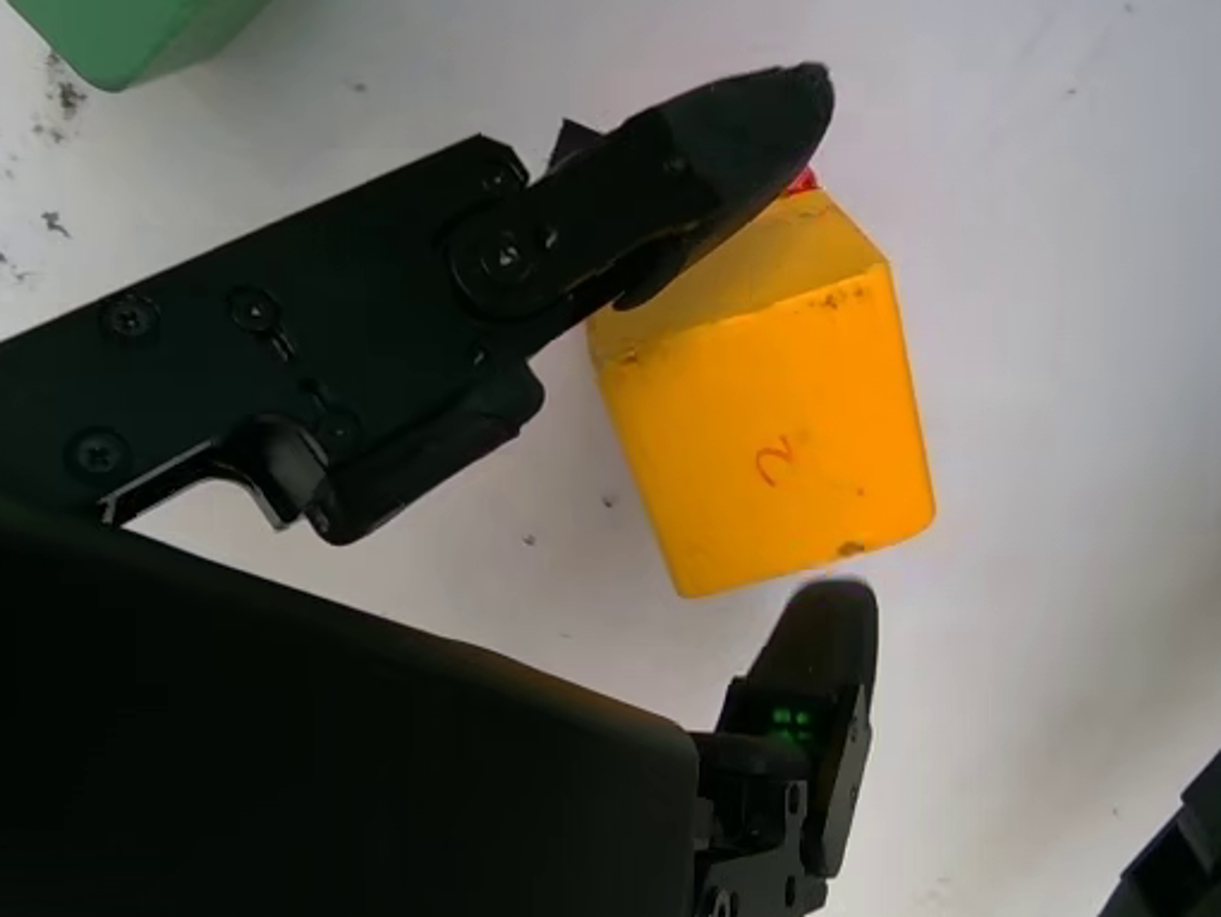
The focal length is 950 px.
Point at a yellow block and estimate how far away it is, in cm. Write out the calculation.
Position in the image: (772, 398)
Edge pixels: (620, 443), (906, 347)
Span in the image = sqrt((906 - 620)^2 + (443 - 347)^2) = 302 px
True span: about 4.7 cm
Distance from the camera = focal length * true span / span in the image = 950 * 4.7 / 302 = 14.8 cm
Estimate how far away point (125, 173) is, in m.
0.219
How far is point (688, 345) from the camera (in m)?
0.143
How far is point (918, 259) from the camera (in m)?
0.236
